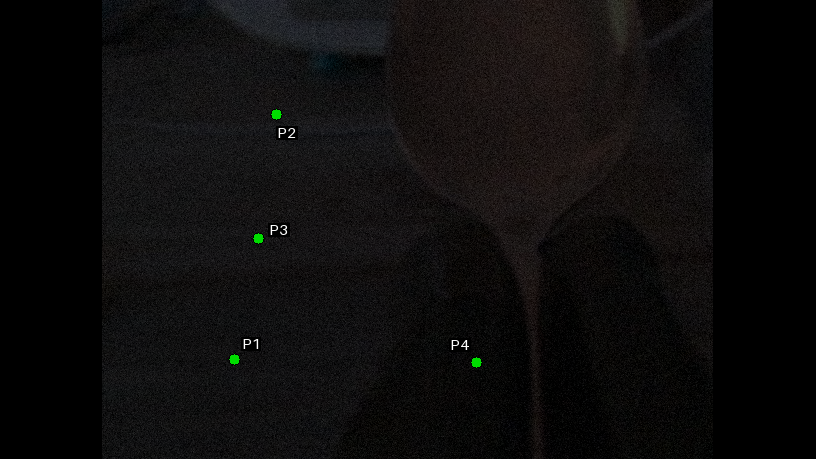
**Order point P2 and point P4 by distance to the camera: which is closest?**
Point P4

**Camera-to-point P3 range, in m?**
0.271 m

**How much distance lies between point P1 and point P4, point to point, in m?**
0.165 m

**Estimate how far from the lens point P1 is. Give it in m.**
0.220 m

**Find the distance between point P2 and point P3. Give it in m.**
0.106 m

